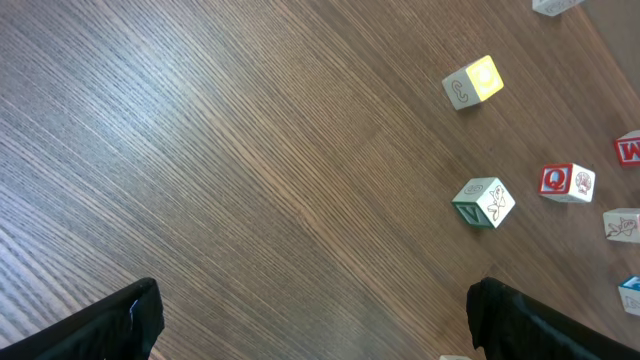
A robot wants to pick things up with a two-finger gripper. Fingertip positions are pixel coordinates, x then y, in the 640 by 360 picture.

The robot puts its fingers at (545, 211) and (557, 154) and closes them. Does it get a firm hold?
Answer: Yes

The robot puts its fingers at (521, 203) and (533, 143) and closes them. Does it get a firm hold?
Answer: No

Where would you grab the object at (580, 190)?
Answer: [[554, 213], [565, 160]]

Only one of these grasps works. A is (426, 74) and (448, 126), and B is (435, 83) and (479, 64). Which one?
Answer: B

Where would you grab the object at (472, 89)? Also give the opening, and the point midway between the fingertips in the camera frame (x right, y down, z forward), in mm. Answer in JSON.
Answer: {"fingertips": [[450, 61], [478, 110]], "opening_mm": 50, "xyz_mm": [127, -84, 285]}

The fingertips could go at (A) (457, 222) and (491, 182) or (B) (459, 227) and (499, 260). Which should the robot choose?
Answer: A

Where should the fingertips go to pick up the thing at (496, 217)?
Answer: [[444, 228], [500, 175]]

